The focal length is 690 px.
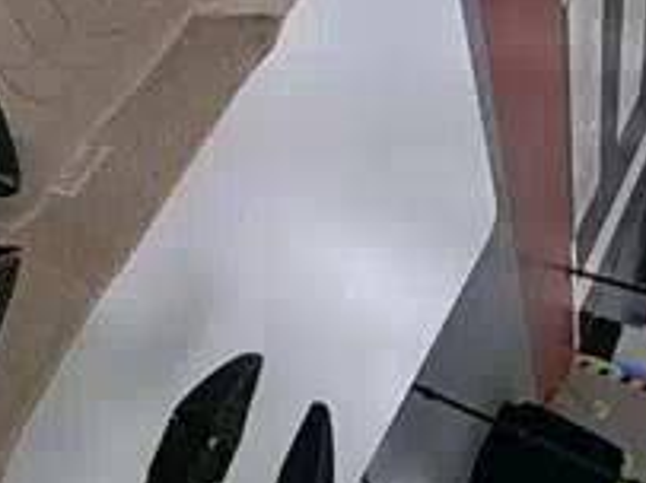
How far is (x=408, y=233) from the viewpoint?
74.2 centimetres

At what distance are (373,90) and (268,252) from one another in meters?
0.17

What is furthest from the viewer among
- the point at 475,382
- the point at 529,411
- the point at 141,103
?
the point at 529,411

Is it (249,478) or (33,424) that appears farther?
(249,478)

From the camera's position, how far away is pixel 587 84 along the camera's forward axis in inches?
170.62

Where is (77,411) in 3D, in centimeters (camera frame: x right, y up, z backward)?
(-15.0, -10.4, -41.1)

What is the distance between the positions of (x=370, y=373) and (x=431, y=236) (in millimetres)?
167

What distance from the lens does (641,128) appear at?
6.24 meters

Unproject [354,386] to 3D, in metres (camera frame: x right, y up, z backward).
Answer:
(0.032, -0.153, -0.745)

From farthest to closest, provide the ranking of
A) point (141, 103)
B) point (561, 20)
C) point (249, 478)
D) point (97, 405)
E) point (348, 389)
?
point (561, 20) → point (348, 389) → point (249, 478) → point (97, 405) → point (141, 103)

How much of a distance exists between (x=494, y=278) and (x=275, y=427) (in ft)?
11.40

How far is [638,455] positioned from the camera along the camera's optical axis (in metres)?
5.82

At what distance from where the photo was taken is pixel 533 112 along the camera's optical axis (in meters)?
3.65

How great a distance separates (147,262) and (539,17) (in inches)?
129.39

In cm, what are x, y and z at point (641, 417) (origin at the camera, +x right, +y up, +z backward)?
(265.5, -148.4, -612.8)

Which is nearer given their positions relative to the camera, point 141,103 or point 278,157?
point 141,103

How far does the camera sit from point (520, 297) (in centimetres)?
450.9

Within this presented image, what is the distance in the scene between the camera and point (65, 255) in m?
0.36

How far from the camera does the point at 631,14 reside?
4.75 m

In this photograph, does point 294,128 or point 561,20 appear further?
point 561,20

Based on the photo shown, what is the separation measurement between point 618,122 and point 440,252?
16.853 feet

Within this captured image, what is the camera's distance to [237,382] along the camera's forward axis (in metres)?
0.41

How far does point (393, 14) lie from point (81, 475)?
0.43 meters
